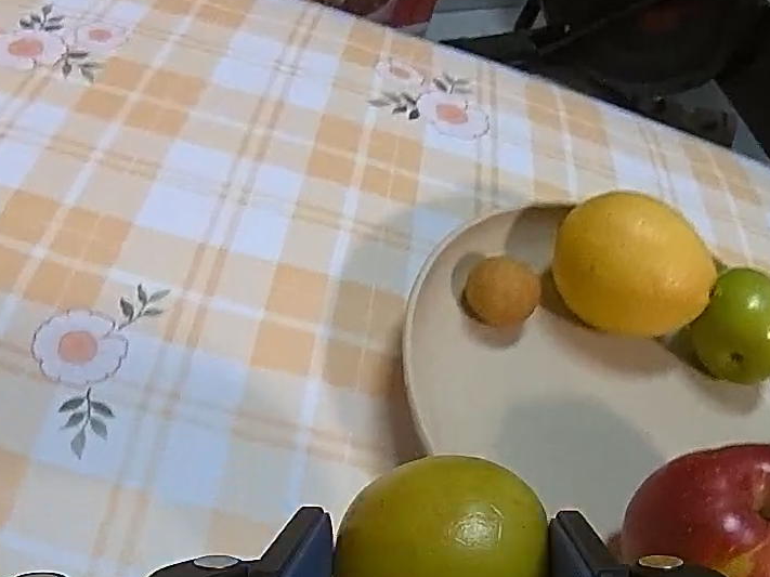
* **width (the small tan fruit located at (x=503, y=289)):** 1.1 inches.
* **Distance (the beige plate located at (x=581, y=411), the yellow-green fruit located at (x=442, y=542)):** 6.3 inches.
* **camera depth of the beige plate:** 11.5 inches.
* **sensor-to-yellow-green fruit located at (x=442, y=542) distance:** 5.5 inches.
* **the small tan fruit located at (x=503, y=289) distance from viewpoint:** 11.4 inches.
